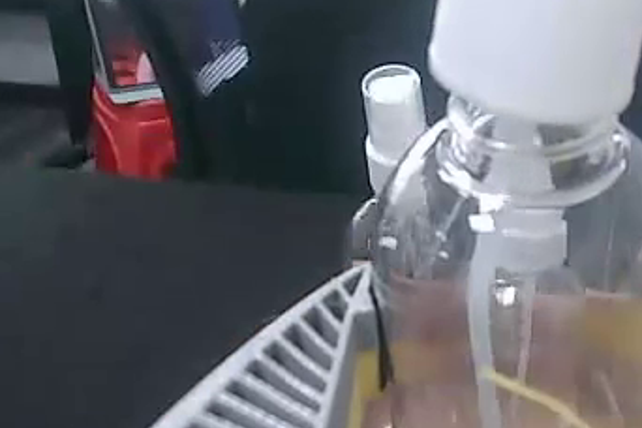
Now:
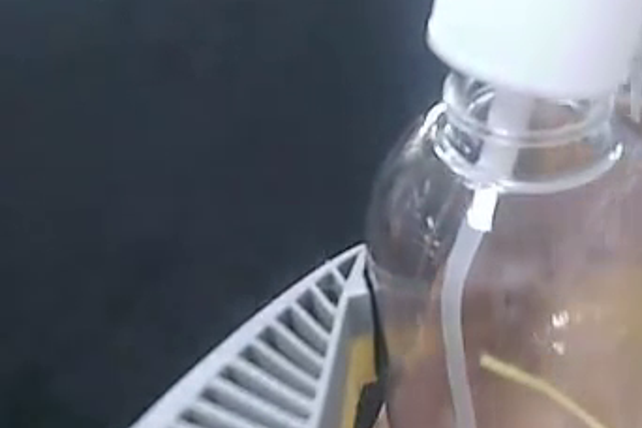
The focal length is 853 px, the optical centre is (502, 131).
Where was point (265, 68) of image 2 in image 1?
[172, 300]
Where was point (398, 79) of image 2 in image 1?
[277, 297]
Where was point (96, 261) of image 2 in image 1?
out of view
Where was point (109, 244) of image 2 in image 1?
out of view
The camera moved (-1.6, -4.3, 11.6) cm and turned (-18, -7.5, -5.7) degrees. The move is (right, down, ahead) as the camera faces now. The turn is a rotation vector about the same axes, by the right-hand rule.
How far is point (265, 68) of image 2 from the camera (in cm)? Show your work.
In image 1: (172, 300)
Lens distortion: small
Without the rotation = (172, 300) rotated by (18, 7.5, 5.7) degrees = (296, 1)
Parallax in y = 1 − 68 = -67 px
Pixels from centre = 1 − 131 = -130 px
Depth = (focal length × move down − pixels from centre × move ahead) ÷ parallax = (853 × (-4.3) − (-130) × 11.6) ÷ (-67) = (-3667.9 − (-1508)) ÷ (-67) = -2159.9 ÷ (-67) = 32.2 cm
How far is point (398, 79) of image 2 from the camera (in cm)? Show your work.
In image 1: (277, 297)
Lens distortion: small
Without the rotation = (277, 297) rotated by (18, 7.5, 5.7) degrees = (393, 9)
Parallax in y = 9 − 79 = -70 px
Pixels from centre = 9 − 131 = -122 px
Depth = (focal length × move down − pixels from centre × move ahead) ÷ parallax = (853 × (-4.3) − (-122) × 11.6) ÷ (-70) = (-3667.9 − (-1415.2)) ÷ (-70) = -2252.7 ÷ (-70) = 32.2 cm
